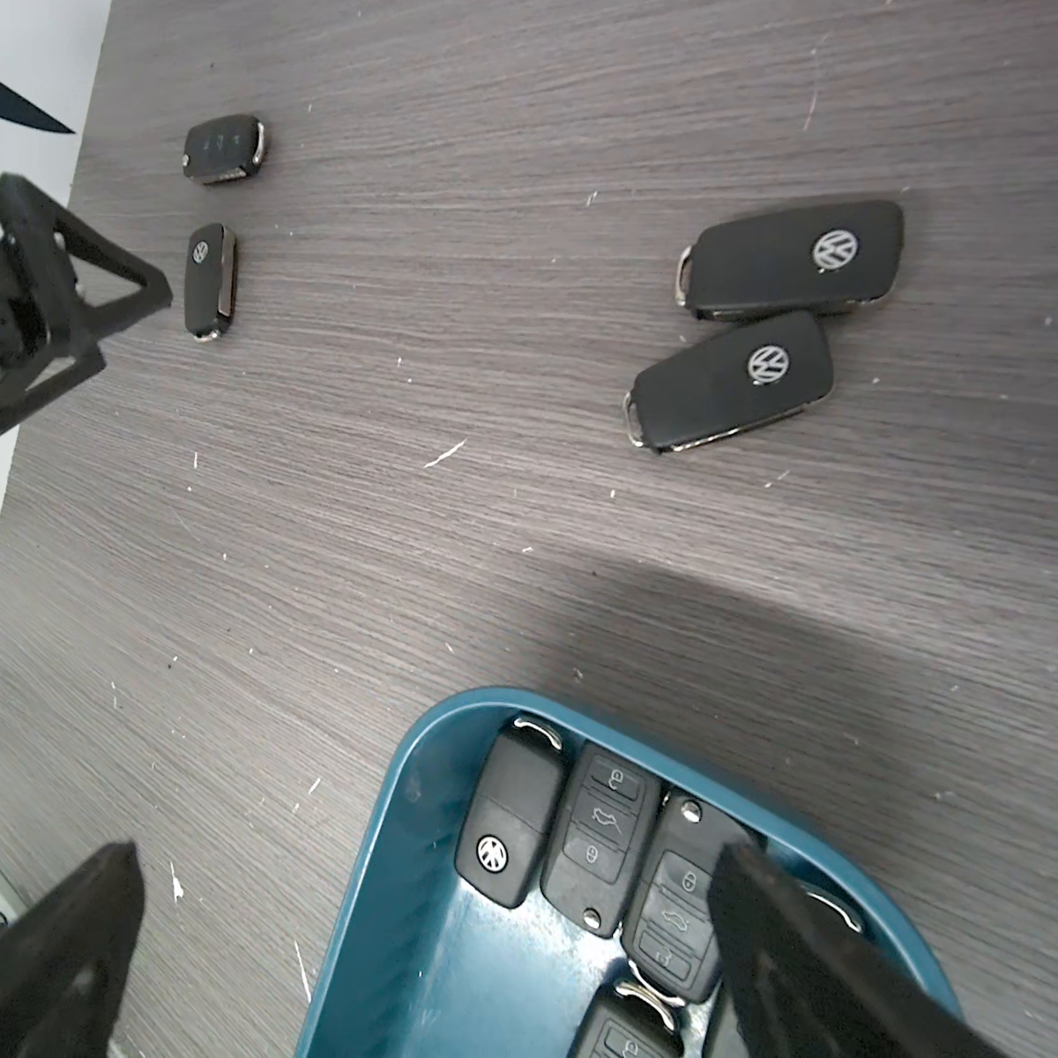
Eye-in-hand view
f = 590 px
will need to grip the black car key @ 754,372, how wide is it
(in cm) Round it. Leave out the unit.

3

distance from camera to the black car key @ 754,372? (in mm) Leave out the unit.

208

